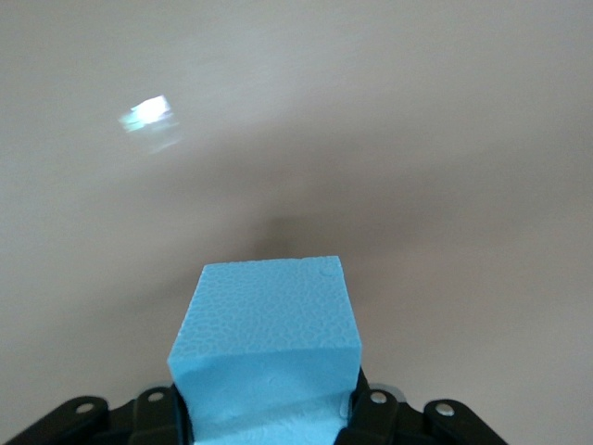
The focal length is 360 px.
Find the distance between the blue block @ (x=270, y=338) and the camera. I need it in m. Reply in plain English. The distance from the camera to the blue block @ (x=270, y=338) is 0.117 m.
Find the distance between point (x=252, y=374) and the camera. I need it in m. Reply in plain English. The distance from the camera to point (x=252, y=374) is 0.113 m.
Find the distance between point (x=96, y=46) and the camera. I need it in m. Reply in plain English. The distance from the camera to point (x=96, y=46) is 0.214 m.
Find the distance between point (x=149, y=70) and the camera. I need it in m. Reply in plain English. The distance from the camera to point (x=149, y=70) is 0.221 m.
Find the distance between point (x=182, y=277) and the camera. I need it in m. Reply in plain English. The distance from the camera to point (x=182, y=277) is 0.264 m.
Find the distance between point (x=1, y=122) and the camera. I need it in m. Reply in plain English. The distance from the camera to point (x=1, y=122) is 0.222 m.
